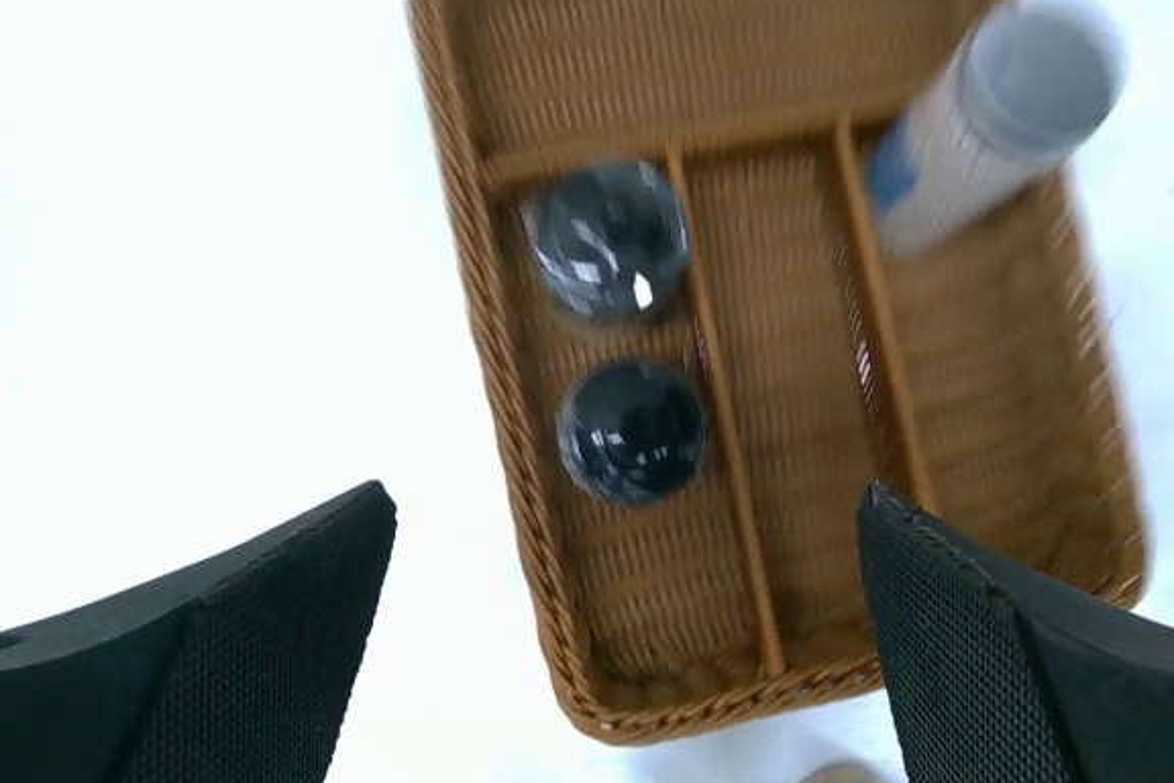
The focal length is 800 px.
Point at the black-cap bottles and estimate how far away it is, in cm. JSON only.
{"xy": [632, 431], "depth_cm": 30.4}
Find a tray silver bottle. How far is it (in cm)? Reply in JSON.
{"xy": [999, 111], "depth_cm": 28.7}
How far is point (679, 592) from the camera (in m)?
0.422
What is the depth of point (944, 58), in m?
0.440
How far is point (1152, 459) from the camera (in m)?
0.450
